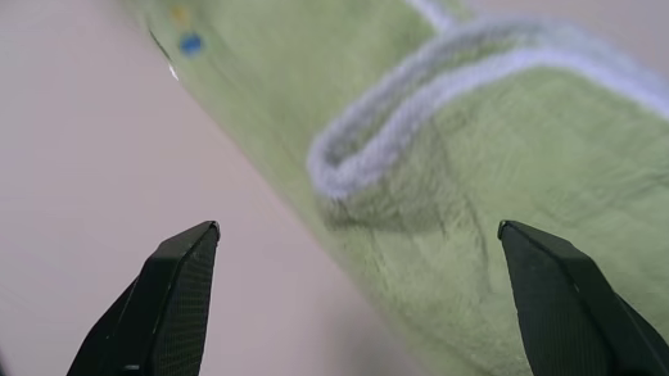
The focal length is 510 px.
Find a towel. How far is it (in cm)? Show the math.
Location: (516, 111)
Endpoints: (331, 255), (587, 35)
Apparent size = sqrt((587 - 331)^2 + (255 - 35)^2) = 338 px
Actual size ≈ 14.4 cm
Depth = focal length * actual size / apparent size = 510 * 14.4 / 338 = 21.7 cm
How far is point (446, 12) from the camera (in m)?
0.231
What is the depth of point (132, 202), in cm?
24.2
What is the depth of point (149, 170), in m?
0.246
